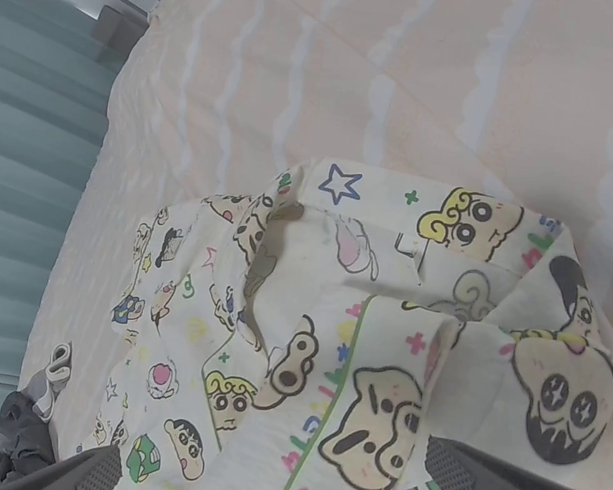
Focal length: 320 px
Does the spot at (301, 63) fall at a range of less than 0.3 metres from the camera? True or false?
true
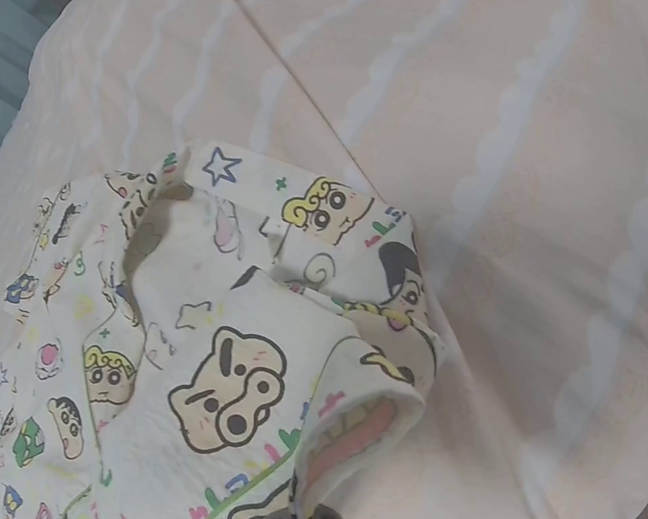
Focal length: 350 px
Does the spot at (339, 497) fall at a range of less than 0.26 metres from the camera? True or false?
true
